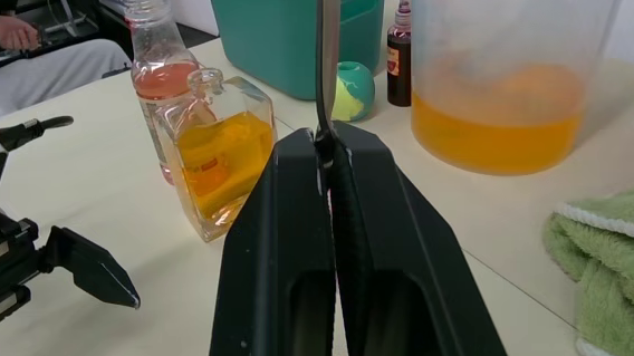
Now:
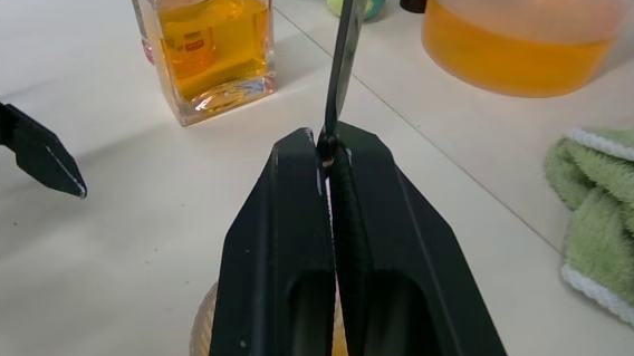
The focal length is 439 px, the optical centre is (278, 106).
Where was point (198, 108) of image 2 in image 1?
[218, 223]
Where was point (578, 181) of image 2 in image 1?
[576, 253]
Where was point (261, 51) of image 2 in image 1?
hidden
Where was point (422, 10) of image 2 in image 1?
[408, 104]
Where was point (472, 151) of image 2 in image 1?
[475, 233]
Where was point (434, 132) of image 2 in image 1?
hidden
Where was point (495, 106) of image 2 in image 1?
[488, 187]
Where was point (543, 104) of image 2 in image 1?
[532, 179]
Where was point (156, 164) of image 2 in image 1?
[185, 282]
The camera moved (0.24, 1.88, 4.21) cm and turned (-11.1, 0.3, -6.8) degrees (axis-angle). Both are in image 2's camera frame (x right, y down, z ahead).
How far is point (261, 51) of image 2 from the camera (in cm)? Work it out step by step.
Same point in image 1: hidden, so can't triangulate
Estimated depth ≈ 35.9 cm
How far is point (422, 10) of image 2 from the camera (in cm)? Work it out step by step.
Same point in image 1: (408, 104)
Lens distortion: small
With the camera's turn undone = (408, 104) rotated by (11.1, -0.3, 6.8) degrees = (412, 34)
Disparity in y = 34 - 10 = 24 px
Pixels from centre = 34 - 106 = -72 px
Depth = (focal length · move down - pixels from centre · move ahead) / disparity = (439 · 1.88 - (-72) · 4.21) / 24 = (825.32 - (-303.12)) / 24 = 1128.44 / 24 = 47.0 cm
